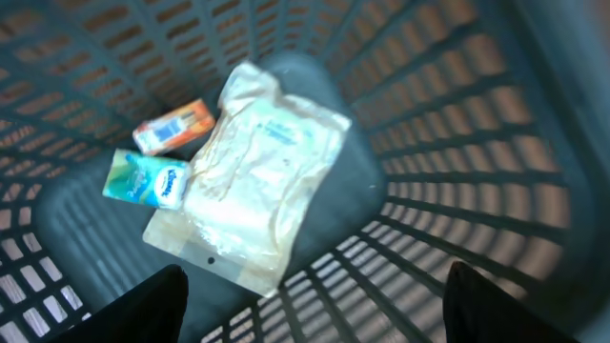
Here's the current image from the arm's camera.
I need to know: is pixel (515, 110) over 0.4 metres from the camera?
No.
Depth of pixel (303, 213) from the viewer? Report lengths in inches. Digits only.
13.6
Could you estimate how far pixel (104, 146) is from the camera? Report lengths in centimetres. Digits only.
31.6
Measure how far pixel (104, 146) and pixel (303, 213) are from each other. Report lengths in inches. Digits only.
8.6
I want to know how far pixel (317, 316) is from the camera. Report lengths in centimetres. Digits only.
26.7
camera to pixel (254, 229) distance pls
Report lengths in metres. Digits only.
0.340
